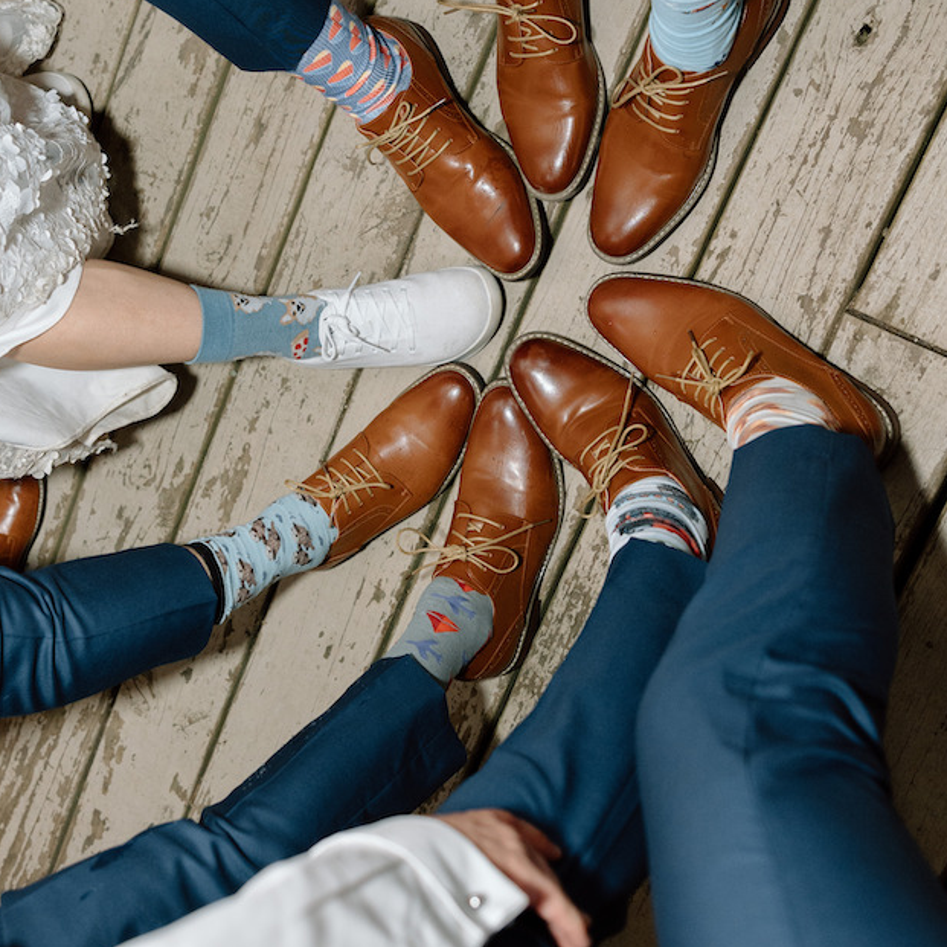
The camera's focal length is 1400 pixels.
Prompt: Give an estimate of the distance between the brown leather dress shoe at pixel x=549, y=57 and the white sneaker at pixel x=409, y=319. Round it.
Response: Around 0.3 metres, point to point.

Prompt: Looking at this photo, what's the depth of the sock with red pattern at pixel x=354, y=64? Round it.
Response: I'd estimate 1.2 metres.

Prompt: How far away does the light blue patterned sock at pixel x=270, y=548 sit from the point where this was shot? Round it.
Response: About 1.3 metres from the camera.

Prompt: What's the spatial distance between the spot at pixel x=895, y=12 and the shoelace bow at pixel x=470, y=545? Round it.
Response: Looks like 0.6 metres.

